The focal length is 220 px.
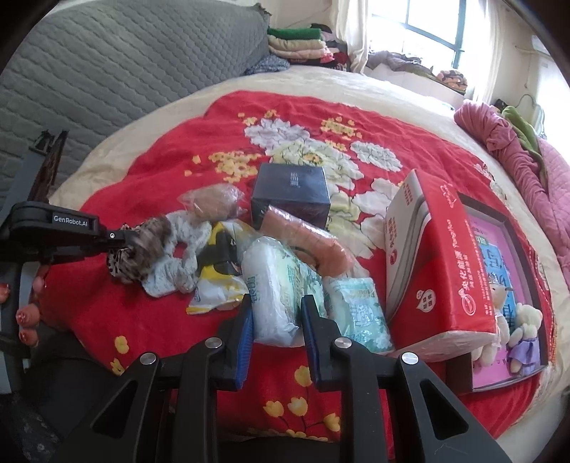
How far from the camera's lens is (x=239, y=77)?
0.871 m

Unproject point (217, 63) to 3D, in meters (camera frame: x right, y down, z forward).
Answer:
(-0.314, -0.902, 0.790)

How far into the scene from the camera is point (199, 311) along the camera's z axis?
0.182 metres

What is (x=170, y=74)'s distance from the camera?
564 millimetres

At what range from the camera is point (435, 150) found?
42.9 cm

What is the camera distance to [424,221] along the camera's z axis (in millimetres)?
159

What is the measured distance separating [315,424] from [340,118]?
591 mm

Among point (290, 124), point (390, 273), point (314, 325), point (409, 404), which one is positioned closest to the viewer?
point (409, 404)

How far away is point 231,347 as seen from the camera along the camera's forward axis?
0.240ft

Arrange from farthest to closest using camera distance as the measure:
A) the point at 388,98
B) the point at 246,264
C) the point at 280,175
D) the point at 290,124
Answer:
1. the point at 388,98
2. the point at 290,124
3. the point at 280,175
4. the point at 246,264

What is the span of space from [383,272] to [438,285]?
0.306ft

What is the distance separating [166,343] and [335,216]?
0.771ft

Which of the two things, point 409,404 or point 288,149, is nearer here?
point 409,404

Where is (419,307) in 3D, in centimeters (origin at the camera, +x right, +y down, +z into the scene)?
(10.1, 4.6, 13.2)

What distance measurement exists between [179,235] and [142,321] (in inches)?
4.03

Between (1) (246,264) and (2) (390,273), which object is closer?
(1) (246,264)

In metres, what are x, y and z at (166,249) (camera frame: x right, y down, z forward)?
(-0.122, 0.006, 0.213)

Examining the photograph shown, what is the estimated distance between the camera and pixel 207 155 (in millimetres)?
341

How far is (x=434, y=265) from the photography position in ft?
0.436

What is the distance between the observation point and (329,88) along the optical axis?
0.761 m

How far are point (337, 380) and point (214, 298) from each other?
0.144 metres

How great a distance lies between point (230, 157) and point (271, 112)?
242 millimetres

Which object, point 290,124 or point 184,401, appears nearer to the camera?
point 184,401
